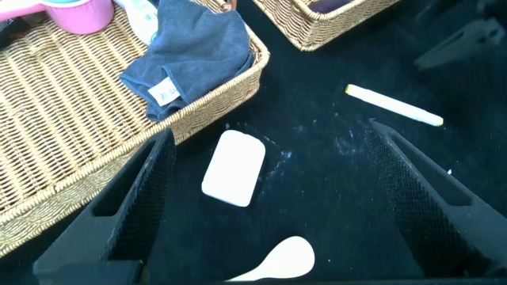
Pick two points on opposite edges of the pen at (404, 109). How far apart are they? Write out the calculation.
Physical size ≈ 15.7 cm
Edge pixels: (345, 88), (443, 123)
Size in the image = sqrt((443 - 345)^2 + (123 - 88)^2) = 104 px
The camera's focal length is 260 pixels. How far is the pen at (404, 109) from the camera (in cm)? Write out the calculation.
Depth = focal length * physical size / size in the image = 260 * 15.7 / 104 = 39.2 cm
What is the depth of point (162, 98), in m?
0.303
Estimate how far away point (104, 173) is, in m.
0.262
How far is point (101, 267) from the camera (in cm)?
6.0
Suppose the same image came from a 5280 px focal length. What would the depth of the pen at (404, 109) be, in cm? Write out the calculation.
Depth = focal length * physical size / size in the image = 5280 * 15.7 / 104 = 797.1 cm
